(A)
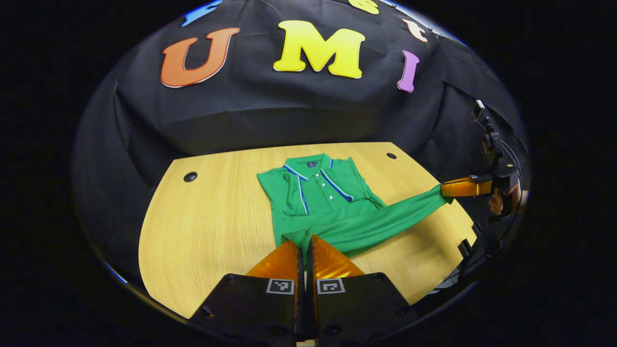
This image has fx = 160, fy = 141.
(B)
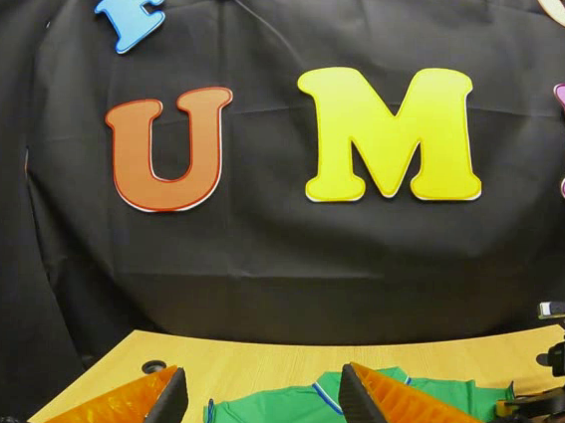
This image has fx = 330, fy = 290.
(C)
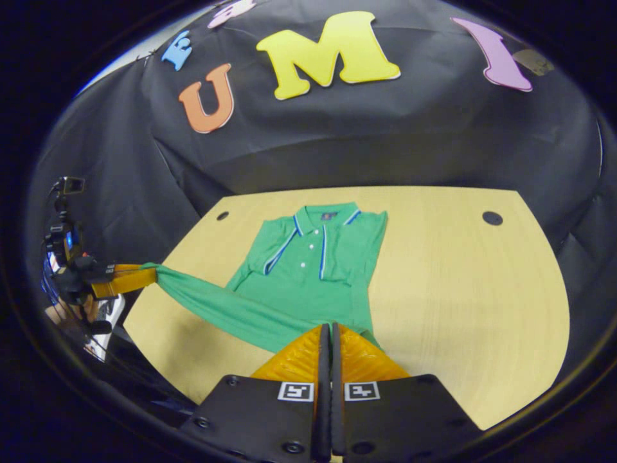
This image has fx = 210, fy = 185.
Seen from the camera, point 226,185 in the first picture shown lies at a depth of 38.8 cm.
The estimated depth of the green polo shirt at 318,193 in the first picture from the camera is 39.3 cm.
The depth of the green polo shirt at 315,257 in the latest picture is 43.0 cm.
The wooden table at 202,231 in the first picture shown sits 25.8 cm from the camera.
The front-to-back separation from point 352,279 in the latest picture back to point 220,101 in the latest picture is 17.3 cm.
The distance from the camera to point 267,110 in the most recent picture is 52.2 cm.
